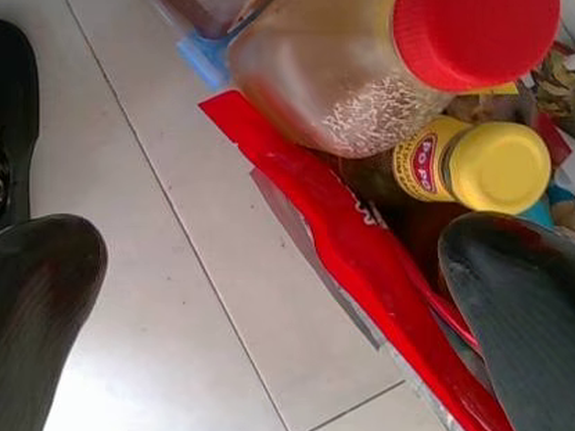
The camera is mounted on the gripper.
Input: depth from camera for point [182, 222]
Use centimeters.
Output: Around 57.1 centimeters.
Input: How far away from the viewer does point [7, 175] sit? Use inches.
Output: Looks like 19.0 inches.
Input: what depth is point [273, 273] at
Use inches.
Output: The camera is 23.2 inches from point [273, 273].
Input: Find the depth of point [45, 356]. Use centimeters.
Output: It's 7.5 centimeters away.
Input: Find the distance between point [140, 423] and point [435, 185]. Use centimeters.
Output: It's about 49.4 centimeters.
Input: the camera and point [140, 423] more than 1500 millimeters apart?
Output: No.
